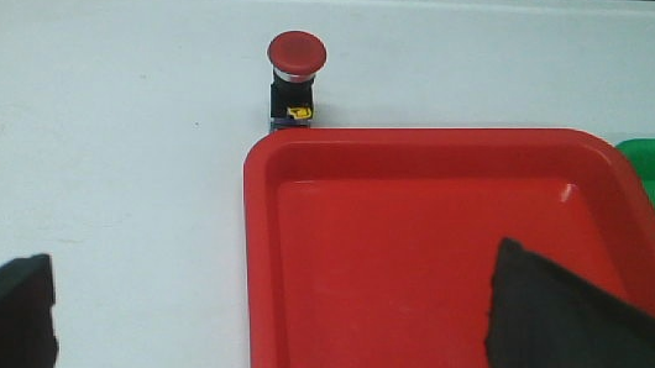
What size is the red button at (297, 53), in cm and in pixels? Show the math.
Real span: about 3.7 cm
Endpoints: (268, 53), (325, 53)
Span in pixels = 325 - 268 = 57 px
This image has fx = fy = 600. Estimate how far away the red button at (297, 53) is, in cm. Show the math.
Distance = focal length * real span / span in pixels = 600 * 3.7 / 57 = 38.9 cm
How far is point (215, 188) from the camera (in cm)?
41.4
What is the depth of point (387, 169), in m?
0.422
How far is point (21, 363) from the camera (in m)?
0.090
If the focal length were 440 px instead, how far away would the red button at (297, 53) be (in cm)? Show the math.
Distance = focal length * real span / span in pixels = 440 * 3.7 / 57 = 28.6 cm
